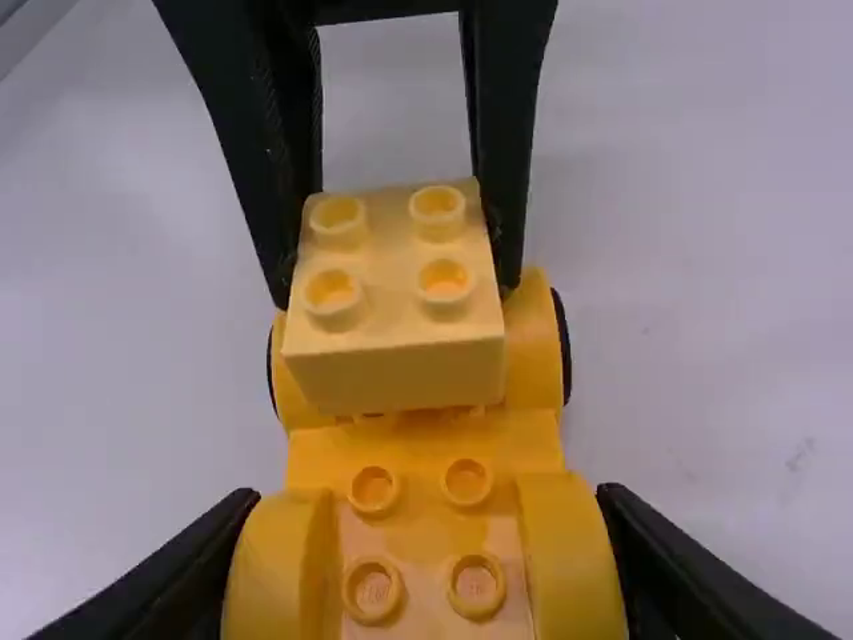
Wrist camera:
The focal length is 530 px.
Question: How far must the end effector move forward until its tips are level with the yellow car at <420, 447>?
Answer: 0.7 cm

